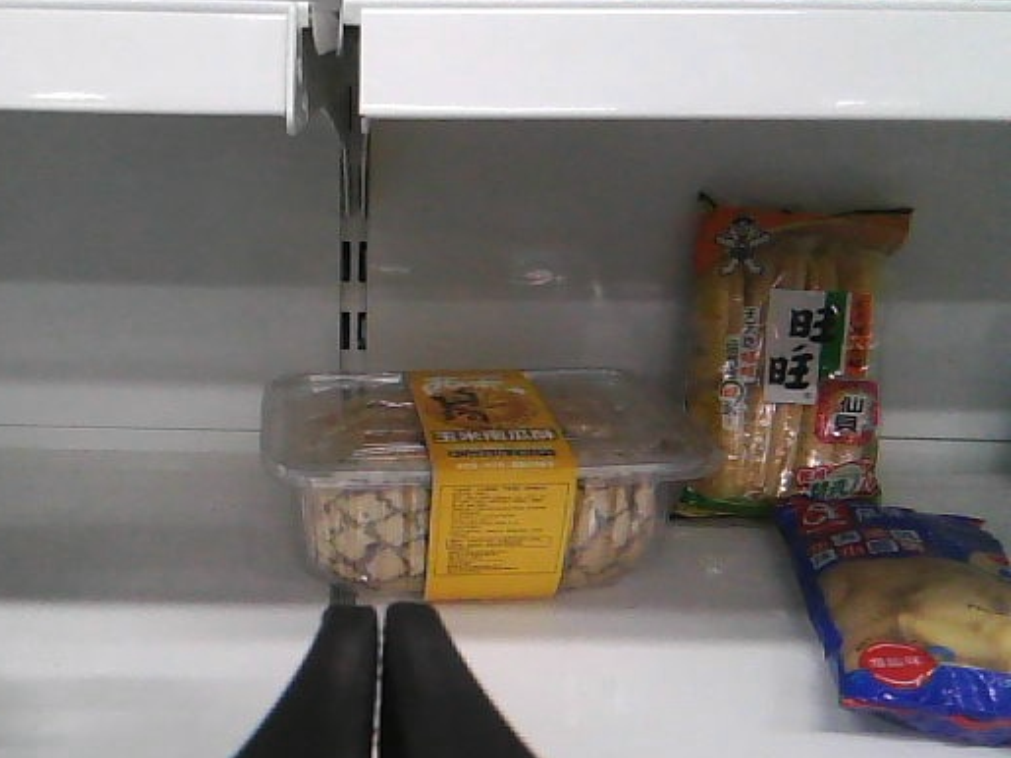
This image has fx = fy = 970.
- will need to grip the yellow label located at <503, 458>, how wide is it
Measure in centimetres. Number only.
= 7.2
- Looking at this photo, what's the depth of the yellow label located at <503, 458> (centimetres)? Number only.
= 48.8
